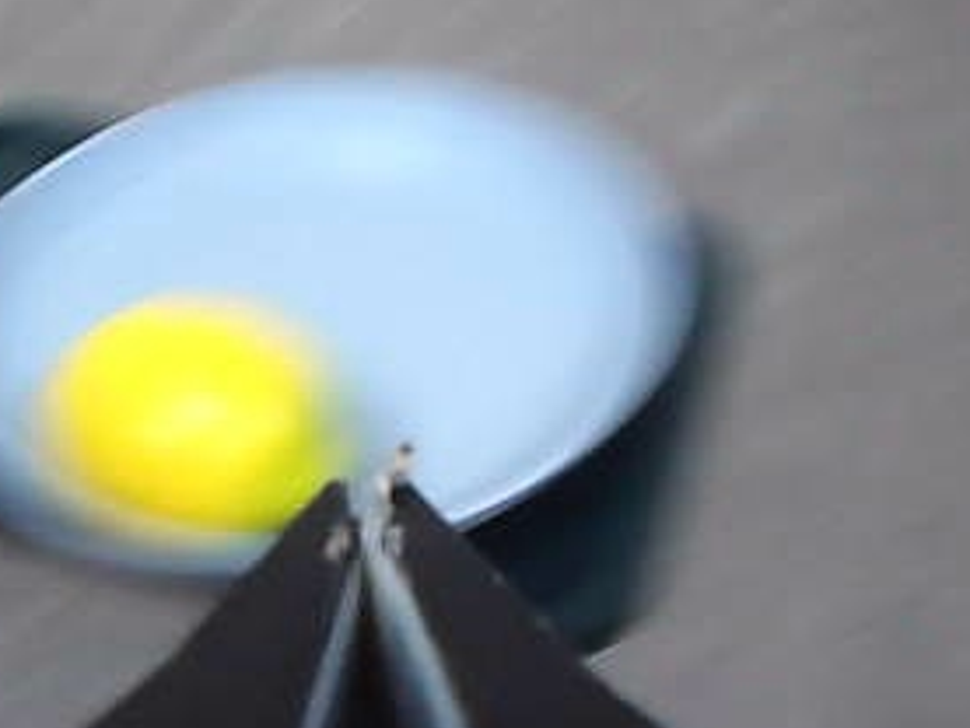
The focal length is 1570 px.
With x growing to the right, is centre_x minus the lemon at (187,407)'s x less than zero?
no
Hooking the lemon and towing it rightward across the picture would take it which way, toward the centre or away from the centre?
toward the centre
